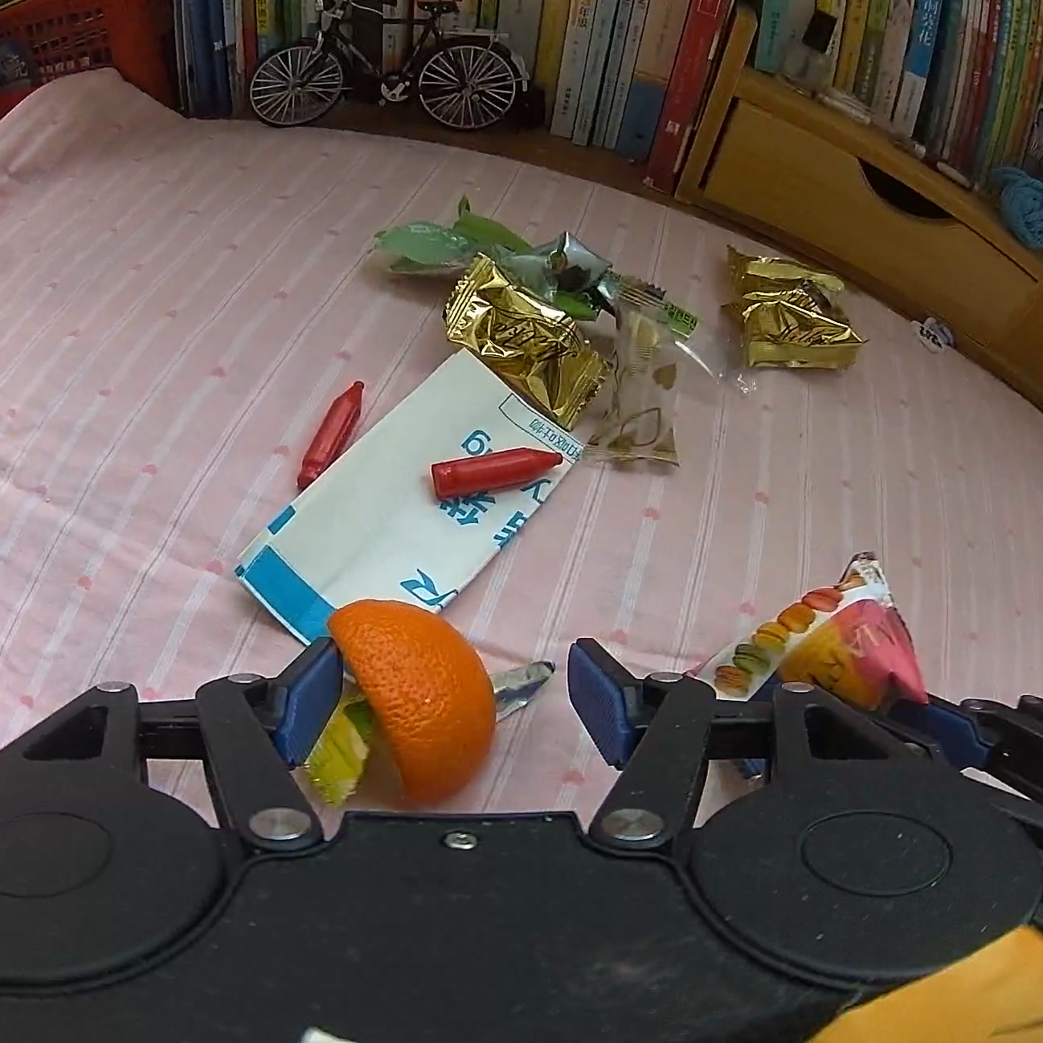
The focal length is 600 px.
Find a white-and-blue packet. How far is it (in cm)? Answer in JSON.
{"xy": [384, 513], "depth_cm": 19.7}
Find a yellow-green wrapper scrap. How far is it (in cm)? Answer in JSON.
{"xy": [337, 750], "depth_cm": 14.0}
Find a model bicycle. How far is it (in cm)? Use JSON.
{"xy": [384, 71], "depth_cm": 30.5}
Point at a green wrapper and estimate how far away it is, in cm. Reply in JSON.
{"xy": [439, 239], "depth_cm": 24.2}
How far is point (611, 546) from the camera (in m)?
0.201
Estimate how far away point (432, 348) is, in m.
0.234
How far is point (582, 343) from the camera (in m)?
0.215
